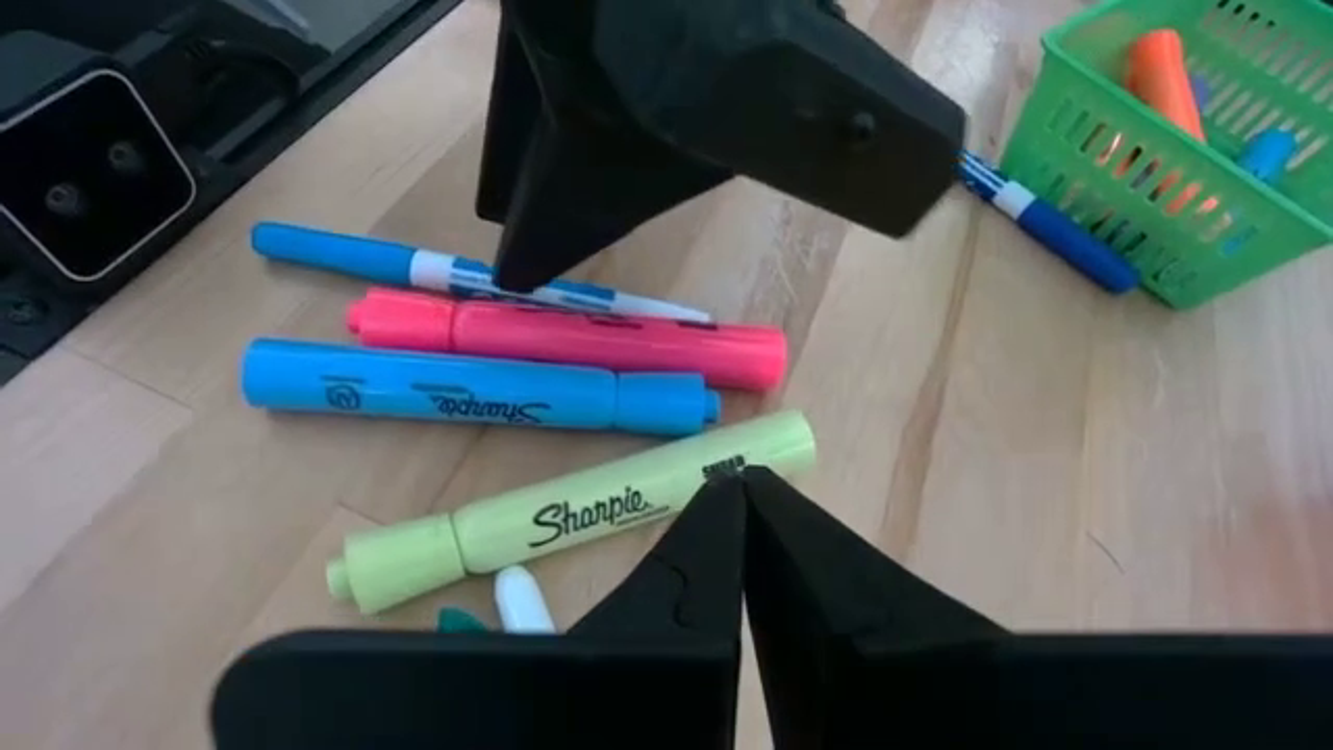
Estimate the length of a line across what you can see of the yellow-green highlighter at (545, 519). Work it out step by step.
Real size ≈ 12.1 cm
Edge pixels: (328, 584), (816, 440)
Size in pixels = √((816 - 328)² + (584 - 440)²) = 509 px
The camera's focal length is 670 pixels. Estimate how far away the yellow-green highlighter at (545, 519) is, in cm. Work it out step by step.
Depth = focal length · real size / size in pixels = 670 · 12.1 / 509 = 15.9 cm
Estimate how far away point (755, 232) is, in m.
0.235
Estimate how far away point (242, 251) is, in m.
0.199
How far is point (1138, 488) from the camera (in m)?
0.205
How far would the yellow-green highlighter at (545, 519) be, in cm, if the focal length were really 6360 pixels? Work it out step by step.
Depth = focal length · real size / size in pixels = 6360 · 12.1 / 509 = 151.2 cm
